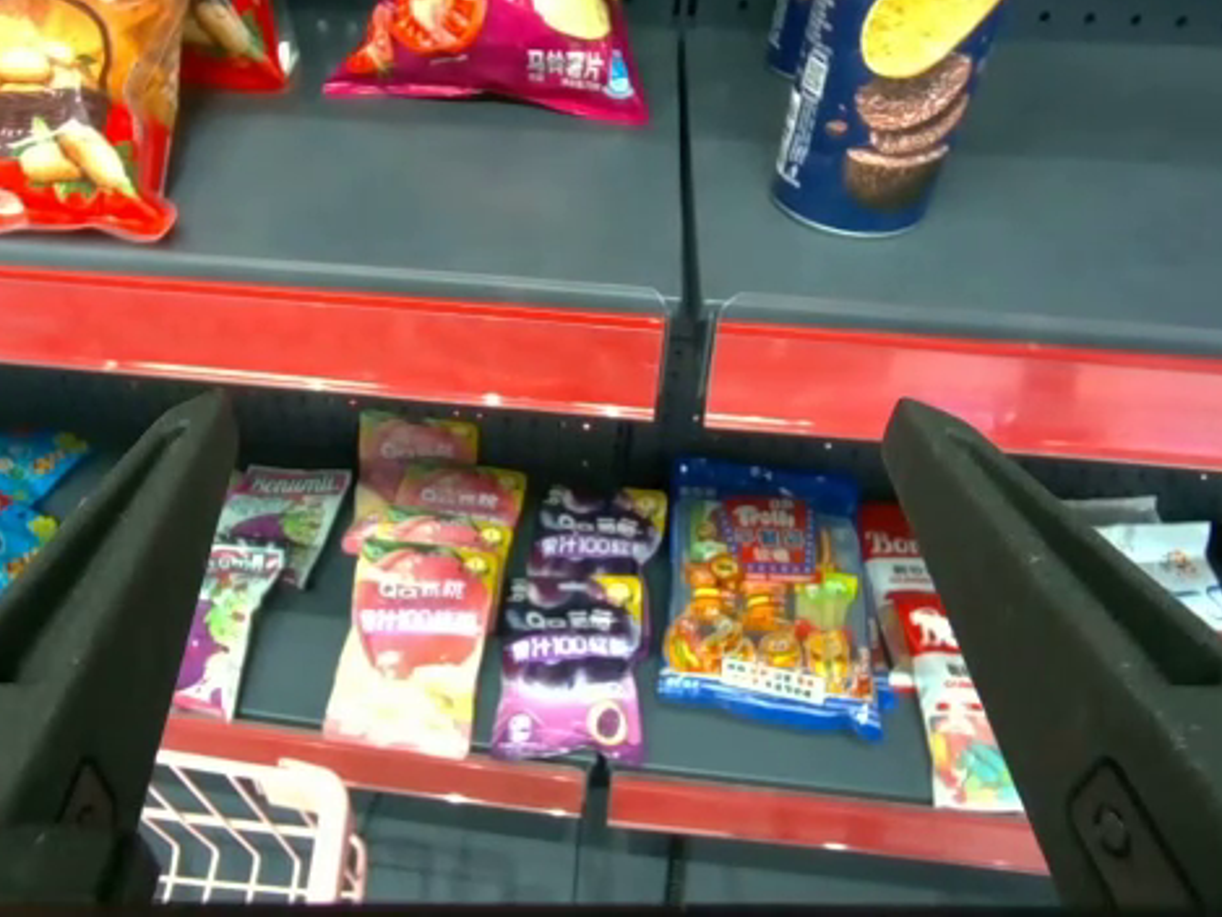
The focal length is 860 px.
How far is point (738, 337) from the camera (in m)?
0.325
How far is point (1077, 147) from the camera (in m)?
0.427
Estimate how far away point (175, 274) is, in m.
0.351
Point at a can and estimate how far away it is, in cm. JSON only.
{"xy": [900, 32], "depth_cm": 31.2}
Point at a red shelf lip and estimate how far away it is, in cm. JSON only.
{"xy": [569, 360], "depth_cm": 33.4}
